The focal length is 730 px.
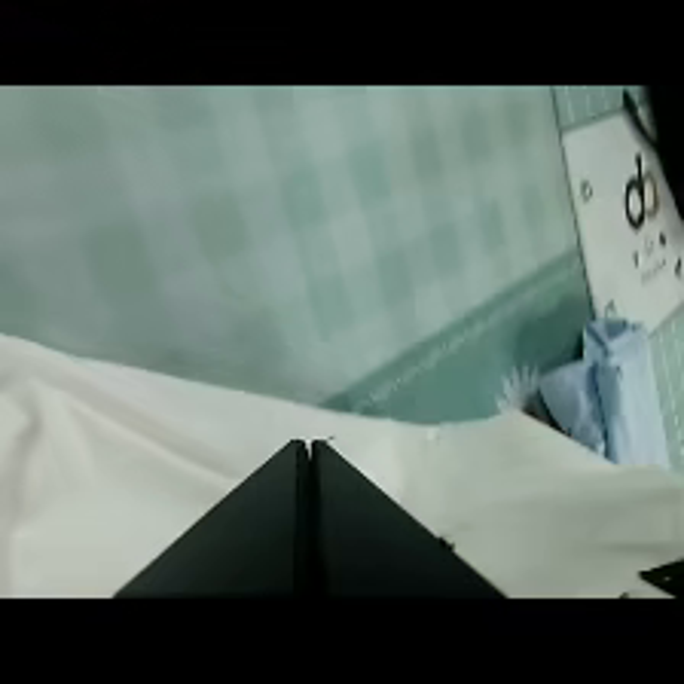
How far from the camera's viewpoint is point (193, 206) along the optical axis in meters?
0.450

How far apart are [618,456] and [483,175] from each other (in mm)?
308

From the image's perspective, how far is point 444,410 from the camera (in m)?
0.625

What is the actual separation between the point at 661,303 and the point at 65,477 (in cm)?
79.1

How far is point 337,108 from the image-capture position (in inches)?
21.23

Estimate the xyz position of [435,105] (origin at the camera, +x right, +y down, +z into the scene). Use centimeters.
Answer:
(9.8, -21.0, 62.0)

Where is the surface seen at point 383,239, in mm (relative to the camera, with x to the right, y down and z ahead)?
(50, -89, 569)

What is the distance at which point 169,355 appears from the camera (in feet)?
1.461

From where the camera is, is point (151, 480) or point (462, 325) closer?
point (151, 480)

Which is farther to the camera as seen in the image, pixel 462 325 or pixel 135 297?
pixel 462 325

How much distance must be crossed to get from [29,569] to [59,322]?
5.03 inches

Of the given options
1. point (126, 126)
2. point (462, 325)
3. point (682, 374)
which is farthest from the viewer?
point (682, 374)

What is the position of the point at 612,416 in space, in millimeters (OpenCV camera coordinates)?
(287, 62, 718)

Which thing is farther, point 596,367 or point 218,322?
point 596,367

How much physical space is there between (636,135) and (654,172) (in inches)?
2.43

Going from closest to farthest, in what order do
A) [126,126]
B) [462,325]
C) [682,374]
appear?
[126,126] → [462,325] → [682,374]

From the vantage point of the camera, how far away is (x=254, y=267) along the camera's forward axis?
484 millimetres

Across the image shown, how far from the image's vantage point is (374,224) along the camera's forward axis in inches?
22.14

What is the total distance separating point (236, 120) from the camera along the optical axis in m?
0.474

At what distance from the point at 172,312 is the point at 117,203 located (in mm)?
71

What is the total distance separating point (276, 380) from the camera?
19.73 inches

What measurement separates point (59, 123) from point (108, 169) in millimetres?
35

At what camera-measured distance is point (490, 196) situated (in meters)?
0.672
